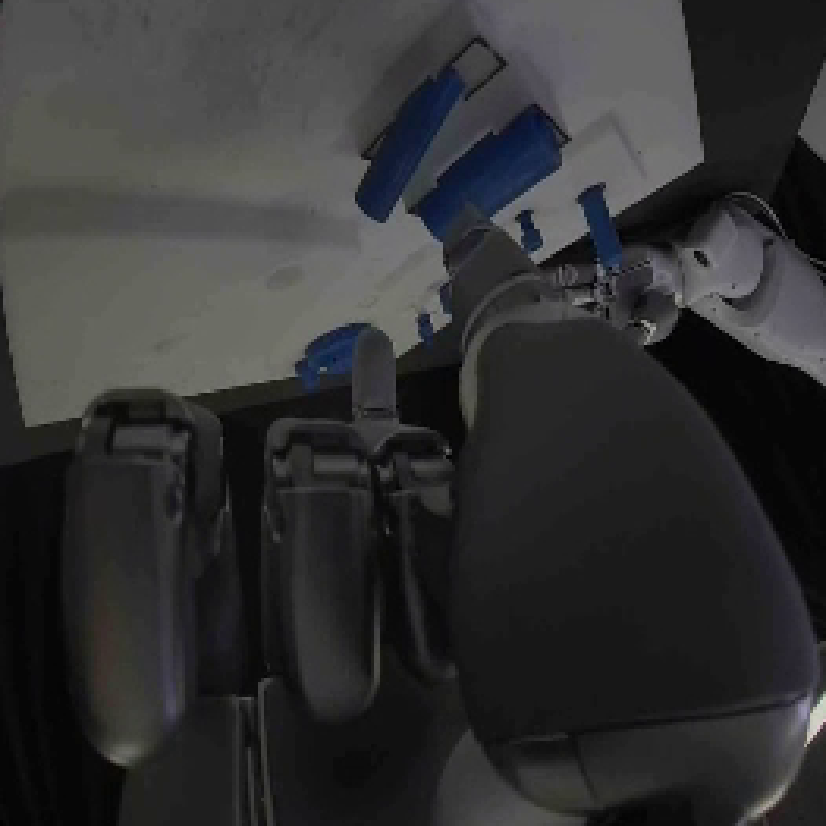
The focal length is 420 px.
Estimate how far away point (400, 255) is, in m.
0.255
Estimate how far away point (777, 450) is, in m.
1.077
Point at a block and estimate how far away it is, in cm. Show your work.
Location: (494, 177)
Endpoints: (428, 226), (558, 122)
Apparent size = √((558 − 428)² + (226 − 122)²) = 166 px
Physical size ≈ 6.0 cm
Depth = focal length × physical size ÷ apparent size = 420 × 6.0 ÷ 166 = 15.2 cm
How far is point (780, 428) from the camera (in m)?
1.077
